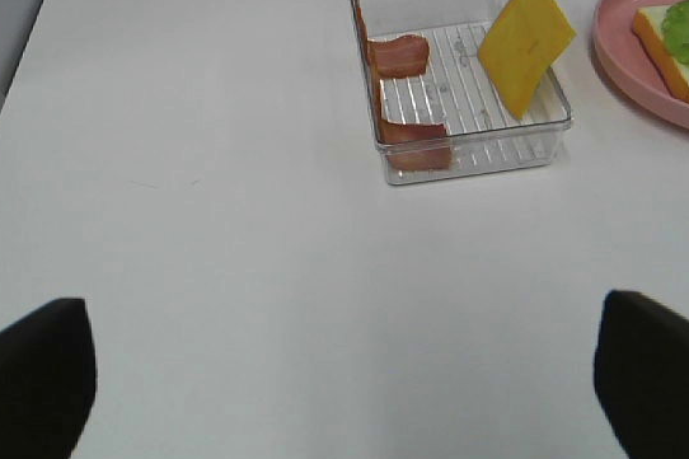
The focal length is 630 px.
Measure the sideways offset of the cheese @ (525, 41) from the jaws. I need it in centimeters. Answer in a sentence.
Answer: Measured sideways from the fingers, the position of the cheese @ (525, 41) is 14.1 centimeters to the right.
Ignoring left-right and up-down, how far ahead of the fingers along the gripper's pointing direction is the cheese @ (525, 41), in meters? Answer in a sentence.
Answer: Depth-wise, along the approach, the cheese @ (525, 41) lies in front of the fingers by 0.373 meters.
